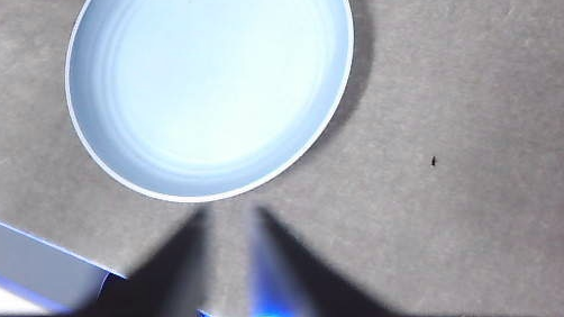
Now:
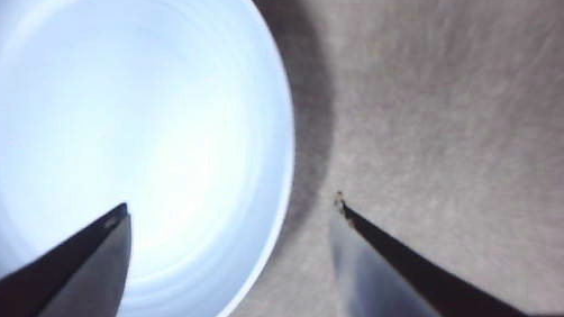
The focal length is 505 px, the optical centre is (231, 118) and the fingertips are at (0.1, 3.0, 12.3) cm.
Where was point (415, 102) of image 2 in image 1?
[428, 44]
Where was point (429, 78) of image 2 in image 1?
[438, 29]
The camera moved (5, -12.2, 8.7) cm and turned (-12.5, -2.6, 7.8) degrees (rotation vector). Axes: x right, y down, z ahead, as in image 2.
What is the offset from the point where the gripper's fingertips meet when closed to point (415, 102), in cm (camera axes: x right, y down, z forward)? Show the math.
Match in image 1: (428, 44)
Lens distortion: small
Corrected for the turn = (428, 44) rotated by (12.5, 2.6, -7.8) degrees = (448, -107)
Parallax in y = -107 - 102 = -209 px
Pixels from centre = -107 - 118 = -225 px
Depth = (focal length · move down - pixels from centre · move ahead) / parallax = (505 · (-12.2) - (-225) · 8.7) / (-209) = (-6161 - (-1957.5)) / (-209) = -4203.5 / (-209) = 20.1 cm
Right of the camera = (x - centre x) · depth / focal length = (415 - 231) · 20.1 / 505 = 7.3 cm
Down from the camera = (y - centre y) · depth / focal length = (102 - 118) · 20.1 / 505 = -0.6 cm
From the fingertips = (right, down, depth) - fingertips = (7.3, -0.6, 20.1) - (0.1, 3.0, 12.3) = (7.2, -3.6, 7.8) cm
If I closed now, would that point be between the fingertips? no
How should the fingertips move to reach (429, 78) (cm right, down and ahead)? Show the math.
Match in image 1: (438, 29)
Lens distortion: small
Corrected for the turn = (438, 29) rotated by (12.5, 2.6, -7.8) degrees = (458, -127)
Parallax in y = -127 - 78 = -205 px
Pixels from centre = -127 - 118 = -245 px
Depth = (focal length · move down - pixels from centre · move ahead) / parallax = (505 · (-12.2) - (-245) · 8.7) / (-205) = (-6161 - (-2131.5)) / (-205) = -4029.5 / (-205) = 19.7 cm
Right of the camera = (x - centre x) · depth / focal length = (429 - 231) · 19.7 / 505 = 7.7 cm
Down from the camera = (y - centre y) · depth / focal length = (78 - 118) · 19.7 / 505 = -1.6 cm
From the fingertips = (right, down, depth) - fingertips = (7.7, -1.6, 19.7) - (0.1, 3.0, 12.3) = (7.6, -4.6, 7.4) cm
If I closed now, would that point be between the fingertips? no
